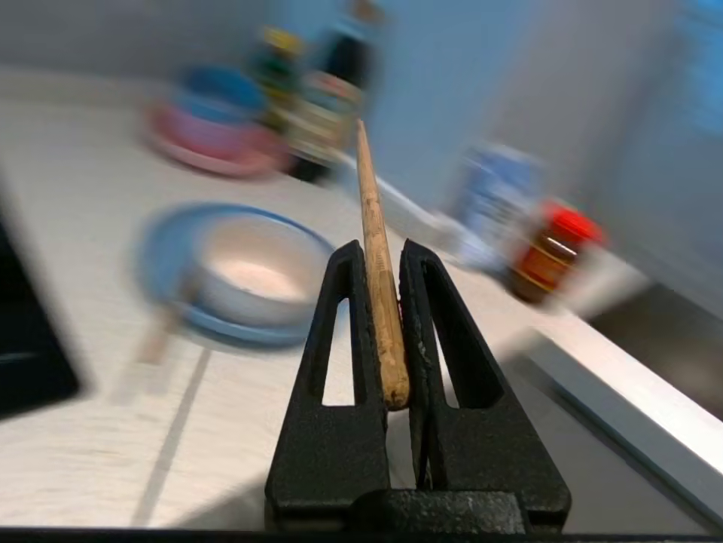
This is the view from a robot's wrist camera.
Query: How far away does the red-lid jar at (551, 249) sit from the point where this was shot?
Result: 59.2 cm
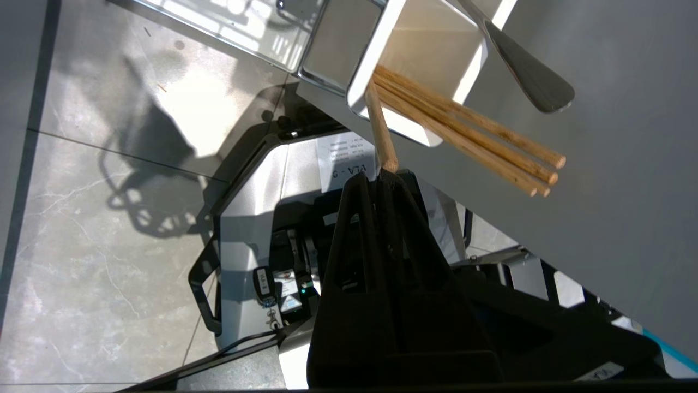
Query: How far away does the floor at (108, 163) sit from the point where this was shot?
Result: 72.1 cm
